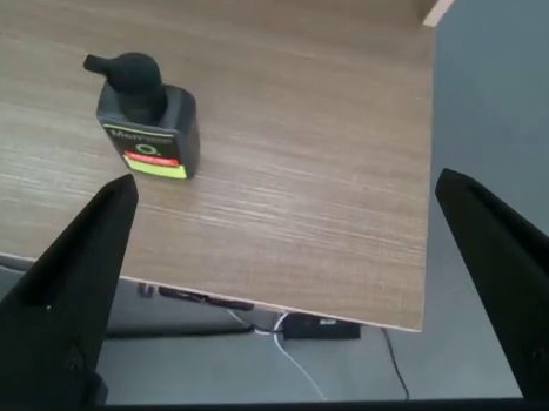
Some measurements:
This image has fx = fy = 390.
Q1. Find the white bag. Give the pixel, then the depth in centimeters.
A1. I can't spot any white bag.

Q2. How far would I have to move to get from pixel x=75, y=161 to the pump bottle @ x=145, y=121 in a straight line? Tell me briefly.
A2. They're about 13.3cm apart.

